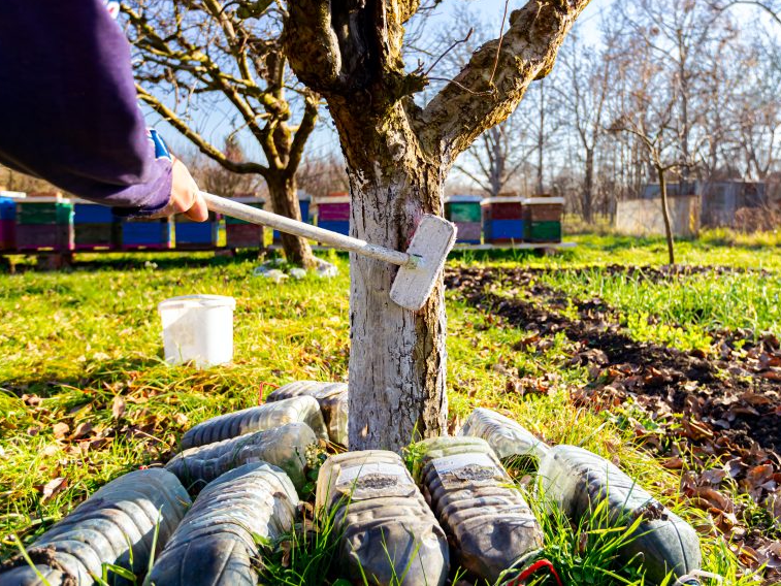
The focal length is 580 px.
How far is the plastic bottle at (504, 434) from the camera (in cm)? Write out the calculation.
Edges: (468, 415), (540, 462)
Real size ~ 35.8 cm
Size in pixels = sqrt((540 - 468)**2 + (462 - 415)**2) = 86 px
Distance = focal length * real size / size in pixels = 580 * 35.8 / 86 = 241.4 cm
